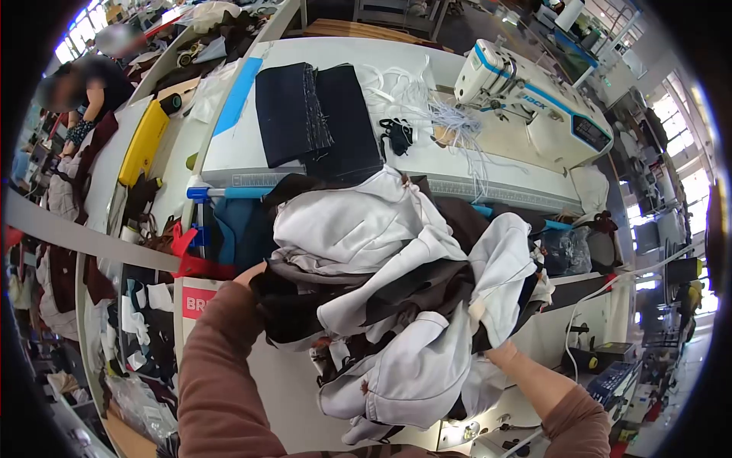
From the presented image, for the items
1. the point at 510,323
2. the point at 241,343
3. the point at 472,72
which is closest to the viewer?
the point at 510,323

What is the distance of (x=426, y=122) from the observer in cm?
47.5

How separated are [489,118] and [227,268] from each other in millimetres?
774

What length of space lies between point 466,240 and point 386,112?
33.4cm

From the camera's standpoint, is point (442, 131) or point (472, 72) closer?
point (472, 72)

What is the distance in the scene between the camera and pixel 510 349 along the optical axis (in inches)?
10.54

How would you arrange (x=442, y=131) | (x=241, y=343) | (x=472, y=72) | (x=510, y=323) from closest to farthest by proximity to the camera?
(x=510, y=323) < (x=241, y=343) < (x=472, y=72) < (x=442, y=131)

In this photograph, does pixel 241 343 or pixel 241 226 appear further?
pixel 241 226

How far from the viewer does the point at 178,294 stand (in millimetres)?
345

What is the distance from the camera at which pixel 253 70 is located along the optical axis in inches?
18.53

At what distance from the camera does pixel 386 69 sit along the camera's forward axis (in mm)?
504

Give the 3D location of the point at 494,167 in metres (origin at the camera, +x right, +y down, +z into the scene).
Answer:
(0.305, -0.165, 0.474)

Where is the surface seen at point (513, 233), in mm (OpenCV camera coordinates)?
(172, -5, 233)

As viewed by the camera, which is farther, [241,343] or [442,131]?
[442,131]

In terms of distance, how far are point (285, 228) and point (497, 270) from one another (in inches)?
10.73

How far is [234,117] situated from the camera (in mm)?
439

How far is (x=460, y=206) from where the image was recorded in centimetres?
39.2

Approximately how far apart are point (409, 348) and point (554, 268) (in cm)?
60.3

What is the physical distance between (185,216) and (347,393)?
1.451 ft

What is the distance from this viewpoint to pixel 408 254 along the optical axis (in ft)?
0.808

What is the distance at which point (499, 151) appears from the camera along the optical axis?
48.6 cm

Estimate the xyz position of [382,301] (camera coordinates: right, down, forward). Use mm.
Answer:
(19, 66, 240)

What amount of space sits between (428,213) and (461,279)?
91mm
